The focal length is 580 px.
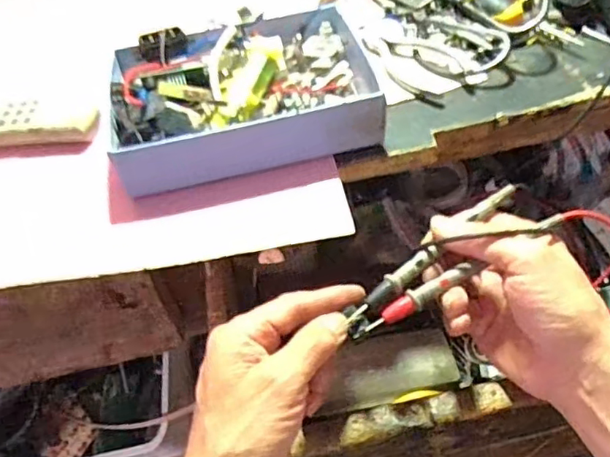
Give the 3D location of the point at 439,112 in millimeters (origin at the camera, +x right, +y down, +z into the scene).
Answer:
(98, -84, 422)

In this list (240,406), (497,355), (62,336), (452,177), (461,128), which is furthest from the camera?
(452,177)

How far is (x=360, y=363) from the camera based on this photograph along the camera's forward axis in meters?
0.46

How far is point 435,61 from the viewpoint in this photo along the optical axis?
1.520 feet

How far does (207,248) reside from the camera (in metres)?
0.36

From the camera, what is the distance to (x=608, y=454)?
0.31 m

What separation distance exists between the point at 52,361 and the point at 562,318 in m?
0.43

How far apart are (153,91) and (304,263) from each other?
0.677ft

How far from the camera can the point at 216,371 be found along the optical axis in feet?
1.03

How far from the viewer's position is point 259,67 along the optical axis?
40.1cm

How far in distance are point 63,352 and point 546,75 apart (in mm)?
470

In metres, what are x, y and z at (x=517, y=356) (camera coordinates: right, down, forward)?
(0.127, 0.077, 0.345)

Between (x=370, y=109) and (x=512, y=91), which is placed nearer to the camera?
(x=370, y=109)

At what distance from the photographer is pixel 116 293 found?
481 mm

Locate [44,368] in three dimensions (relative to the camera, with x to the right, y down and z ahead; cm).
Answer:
(-23.6, 12.7, 52.8)

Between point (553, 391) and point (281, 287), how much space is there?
0.838ft

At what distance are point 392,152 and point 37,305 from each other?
31.1 cm

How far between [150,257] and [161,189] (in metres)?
0.06

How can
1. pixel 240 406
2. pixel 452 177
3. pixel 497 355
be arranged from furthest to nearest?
pixel 452 177
pixel 497 355
pixel 240 406

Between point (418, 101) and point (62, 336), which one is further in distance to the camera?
point (62, 336)

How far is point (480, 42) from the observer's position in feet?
1.52

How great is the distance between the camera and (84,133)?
0.43 metres

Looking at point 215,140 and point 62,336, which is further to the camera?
point 62,336
